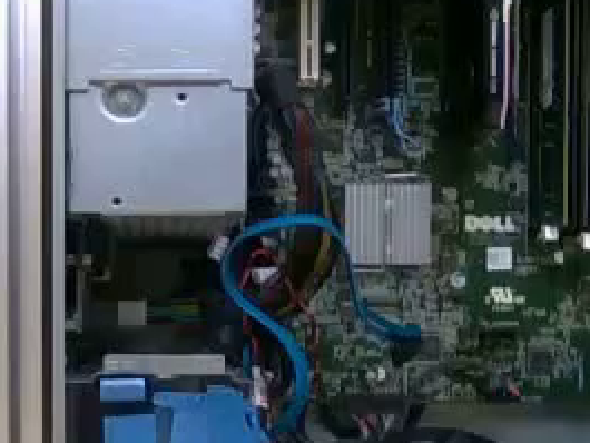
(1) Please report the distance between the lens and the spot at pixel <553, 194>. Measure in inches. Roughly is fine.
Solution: It's roughly 18 inches from the lens.
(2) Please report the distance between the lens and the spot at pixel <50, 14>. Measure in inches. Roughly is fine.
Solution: It's roughly 12 inches from the lens.
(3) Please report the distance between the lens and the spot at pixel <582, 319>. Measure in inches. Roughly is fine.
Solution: It's roughly 19 inches from the lens.
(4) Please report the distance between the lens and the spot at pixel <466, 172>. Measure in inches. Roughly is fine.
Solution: It's roughly 19 inches from the lens.
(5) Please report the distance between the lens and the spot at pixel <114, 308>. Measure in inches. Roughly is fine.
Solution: It's roughly 13 inches from the lens.
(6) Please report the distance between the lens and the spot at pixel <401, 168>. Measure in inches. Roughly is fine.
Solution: It's roughly 19 inches from the lens.
